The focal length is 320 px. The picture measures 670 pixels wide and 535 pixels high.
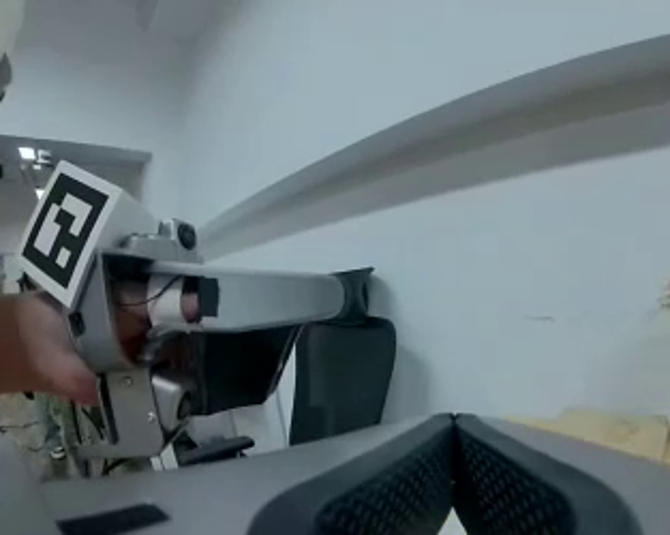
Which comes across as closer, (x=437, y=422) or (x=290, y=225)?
(x=437, y=422)

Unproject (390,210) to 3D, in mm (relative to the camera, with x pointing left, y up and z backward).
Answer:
(-165, 176, -990)

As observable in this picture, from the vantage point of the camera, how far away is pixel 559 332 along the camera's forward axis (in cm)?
59.1

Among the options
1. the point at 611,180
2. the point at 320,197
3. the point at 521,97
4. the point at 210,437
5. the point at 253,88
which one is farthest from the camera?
the point at 210,437

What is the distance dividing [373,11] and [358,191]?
573mm

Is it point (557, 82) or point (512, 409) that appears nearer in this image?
point (557, 82)

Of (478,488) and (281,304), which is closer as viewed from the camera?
(478,488)

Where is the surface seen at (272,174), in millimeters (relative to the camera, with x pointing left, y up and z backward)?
(238, 339, -1237)

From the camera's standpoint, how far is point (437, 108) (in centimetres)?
66.3

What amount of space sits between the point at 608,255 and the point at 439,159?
1.698 ft

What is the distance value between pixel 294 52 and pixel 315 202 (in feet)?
1.943

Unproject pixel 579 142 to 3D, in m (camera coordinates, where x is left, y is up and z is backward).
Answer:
(-0.509, 0.285, -0.537)

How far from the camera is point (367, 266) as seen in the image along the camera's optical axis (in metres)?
1.080

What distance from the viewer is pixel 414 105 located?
0.710m

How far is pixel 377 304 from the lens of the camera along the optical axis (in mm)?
1049

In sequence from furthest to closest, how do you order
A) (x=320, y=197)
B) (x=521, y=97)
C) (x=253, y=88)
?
(x=253, y=88)
(x=320, y=197)
(x=521, y=97)

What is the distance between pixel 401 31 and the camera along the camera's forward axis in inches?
29.46

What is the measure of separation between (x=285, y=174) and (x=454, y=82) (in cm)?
69.0

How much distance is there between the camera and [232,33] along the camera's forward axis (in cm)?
179.2

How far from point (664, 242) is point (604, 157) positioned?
0.227 metres

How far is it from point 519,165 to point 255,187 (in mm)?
1022

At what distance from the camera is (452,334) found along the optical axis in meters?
0.827

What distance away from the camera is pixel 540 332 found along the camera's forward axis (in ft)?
2.061
